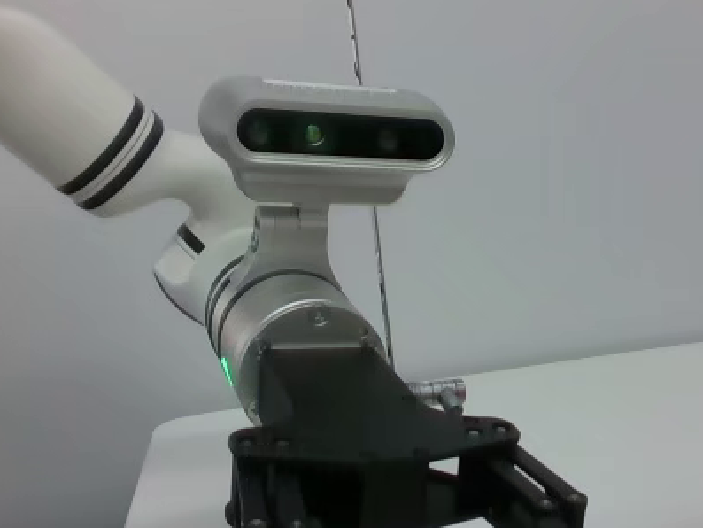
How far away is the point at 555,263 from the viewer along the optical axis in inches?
33.19

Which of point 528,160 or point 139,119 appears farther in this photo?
point 528,160

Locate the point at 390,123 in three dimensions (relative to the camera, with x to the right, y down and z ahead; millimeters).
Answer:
(16, -56, 427)

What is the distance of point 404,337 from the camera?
33.38 inches

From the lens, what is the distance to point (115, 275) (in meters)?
0.823

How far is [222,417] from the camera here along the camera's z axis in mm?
807

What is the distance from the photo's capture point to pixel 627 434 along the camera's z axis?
666 millimetres

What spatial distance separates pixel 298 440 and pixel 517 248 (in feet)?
1.690

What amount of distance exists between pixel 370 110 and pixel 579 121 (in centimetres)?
43.5

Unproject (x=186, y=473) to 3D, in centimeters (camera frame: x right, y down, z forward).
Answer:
(-10.5, 13.4, 69.0)

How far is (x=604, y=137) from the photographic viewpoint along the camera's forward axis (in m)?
0.826

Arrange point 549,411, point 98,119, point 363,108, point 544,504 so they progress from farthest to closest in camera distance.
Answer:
point 549,411, point 98,119, point 363,108, point 544,504

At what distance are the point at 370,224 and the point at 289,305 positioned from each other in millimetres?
387

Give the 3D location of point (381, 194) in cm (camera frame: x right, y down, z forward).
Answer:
(1.3, -3.0, 45.6)

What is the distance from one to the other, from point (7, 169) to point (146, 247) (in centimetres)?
11.0

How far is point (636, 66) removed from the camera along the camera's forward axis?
2.682 feet

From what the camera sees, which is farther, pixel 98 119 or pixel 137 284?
pixel 137 284

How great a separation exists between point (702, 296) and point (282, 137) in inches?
21.32

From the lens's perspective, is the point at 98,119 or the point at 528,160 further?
the point at 528,160

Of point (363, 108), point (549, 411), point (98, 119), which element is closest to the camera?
point (363, 108)

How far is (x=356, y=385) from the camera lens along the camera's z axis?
39.4 centimetres

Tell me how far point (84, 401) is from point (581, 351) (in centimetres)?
39.3

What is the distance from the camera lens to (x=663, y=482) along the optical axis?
23.03 inches
